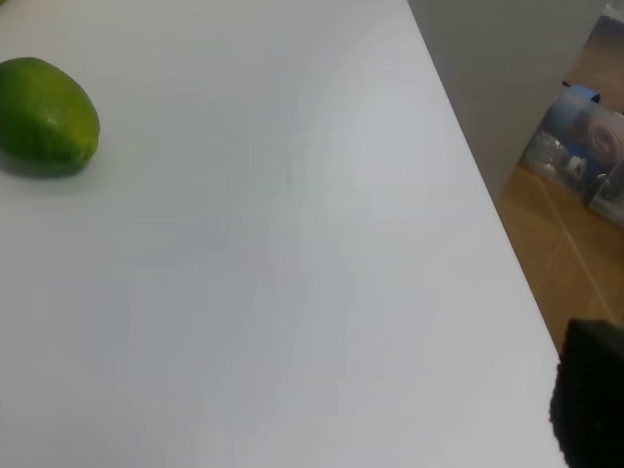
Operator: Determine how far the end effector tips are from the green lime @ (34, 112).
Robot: about 34.4 cm
